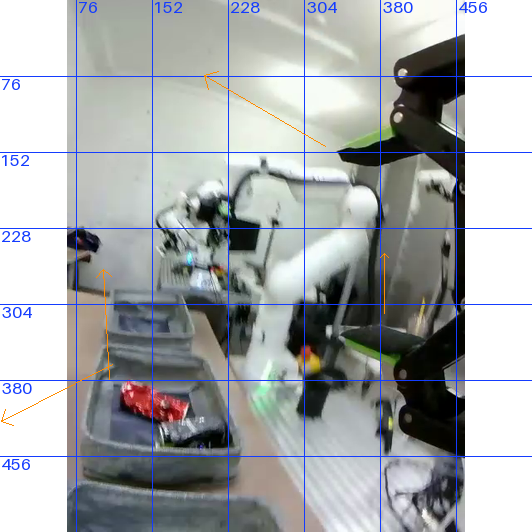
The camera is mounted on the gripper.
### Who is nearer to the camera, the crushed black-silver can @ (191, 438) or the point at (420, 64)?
The point at (420, 64).

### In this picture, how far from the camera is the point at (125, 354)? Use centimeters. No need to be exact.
53 cm.

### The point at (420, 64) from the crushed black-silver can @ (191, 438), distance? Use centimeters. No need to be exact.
48 cm.

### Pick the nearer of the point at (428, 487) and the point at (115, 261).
The point at (428, 487).

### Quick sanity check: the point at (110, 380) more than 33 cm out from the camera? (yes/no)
Yes.

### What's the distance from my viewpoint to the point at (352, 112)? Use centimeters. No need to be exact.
271 cm.

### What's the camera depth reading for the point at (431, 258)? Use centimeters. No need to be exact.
281 cm.

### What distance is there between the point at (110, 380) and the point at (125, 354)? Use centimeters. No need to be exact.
6 cm.

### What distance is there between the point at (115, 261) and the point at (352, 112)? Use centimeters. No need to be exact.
314 cm.

